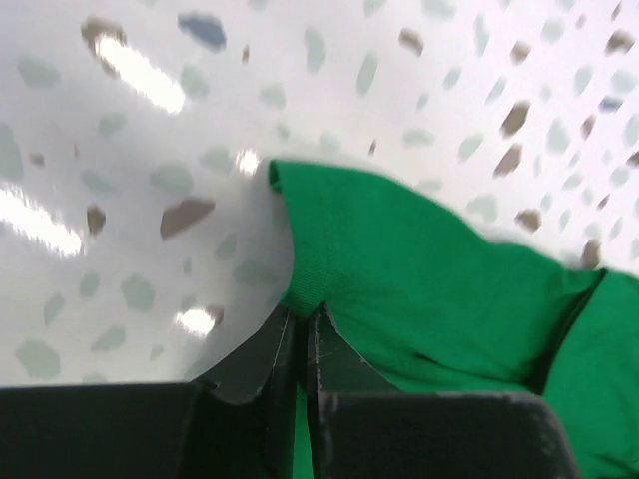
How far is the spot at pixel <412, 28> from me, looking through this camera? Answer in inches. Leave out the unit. 7.3
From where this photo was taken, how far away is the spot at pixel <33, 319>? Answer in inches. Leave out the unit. 6.5
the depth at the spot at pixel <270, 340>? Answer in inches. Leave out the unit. 3.9
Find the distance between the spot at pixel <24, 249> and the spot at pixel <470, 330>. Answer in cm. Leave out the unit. 22.5
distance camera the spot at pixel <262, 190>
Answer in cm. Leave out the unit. 18.2
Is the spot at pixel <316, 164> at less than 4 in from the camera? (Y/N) N
